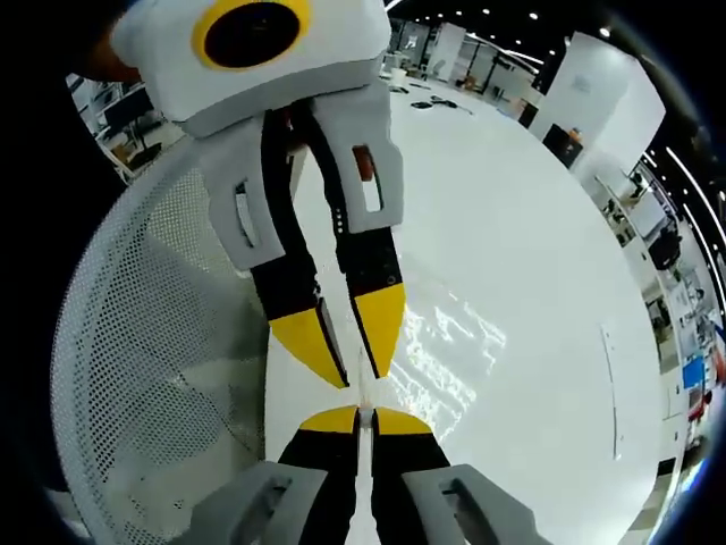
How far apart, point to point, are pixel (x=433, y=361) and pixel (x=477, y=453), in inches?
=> 4.6in
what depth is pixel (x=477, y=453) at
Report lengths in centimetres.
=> 18.7cm
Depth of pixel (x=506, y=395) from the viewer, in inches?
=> 8.7in
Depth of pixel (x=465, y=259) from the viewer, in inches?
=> 12.0in
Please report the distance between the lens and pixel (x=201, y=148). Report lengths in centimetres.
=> 6.2cm
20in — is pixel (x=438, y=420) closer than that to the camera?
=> yes
